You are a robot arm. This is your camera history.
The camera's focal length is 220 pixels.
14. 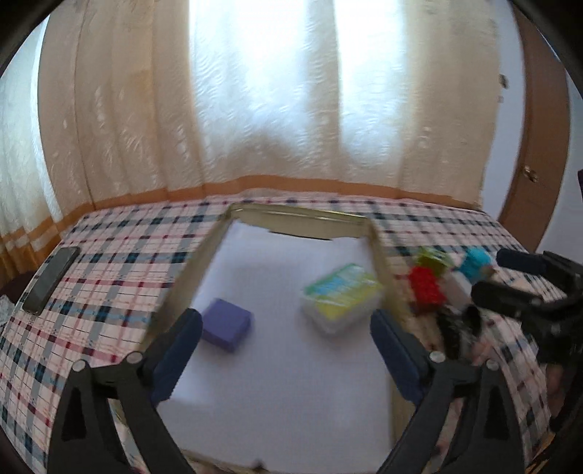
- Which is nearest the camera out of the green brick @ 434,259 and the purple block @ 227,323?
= purple block
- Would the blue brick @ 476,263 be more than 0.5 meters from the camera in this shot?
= No.
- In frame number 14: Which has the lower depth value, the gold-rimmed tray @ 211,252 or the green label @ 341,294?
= green label
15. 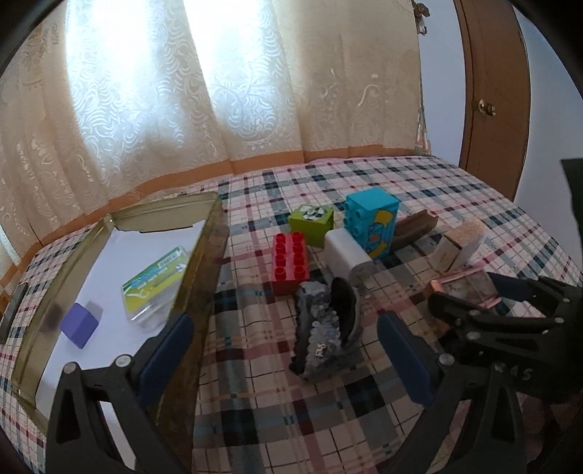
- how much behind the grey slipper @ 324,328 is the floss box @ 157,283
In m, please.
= 0.035
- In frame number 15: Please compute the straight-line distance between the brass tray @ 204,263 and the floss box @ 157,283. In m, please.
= 0.046
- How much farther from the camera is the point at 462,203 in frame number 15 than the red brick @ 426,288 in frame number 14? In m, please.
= 0.056
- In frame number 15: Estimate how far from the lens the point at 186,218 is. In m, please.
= 0.269
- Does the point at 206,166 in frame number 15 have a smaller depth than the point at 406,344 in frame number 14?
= No.
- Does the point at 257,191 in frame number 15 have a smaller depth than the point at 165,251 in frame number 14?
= No.
